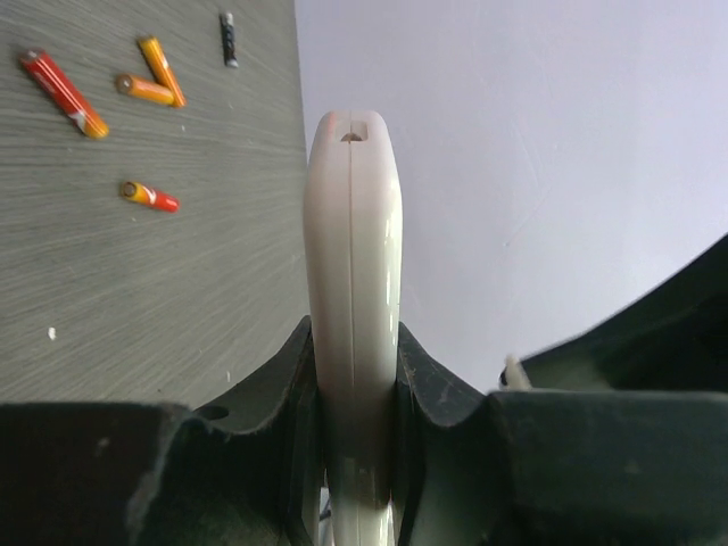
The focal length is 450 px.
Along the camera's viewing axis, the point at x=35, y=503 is 30 mm out.
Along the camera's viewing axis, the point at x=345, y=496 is 108 mm out.
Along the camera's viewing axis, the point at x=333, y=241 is 76 mm out.
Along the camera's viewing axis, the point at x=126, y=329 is 238 mm out.
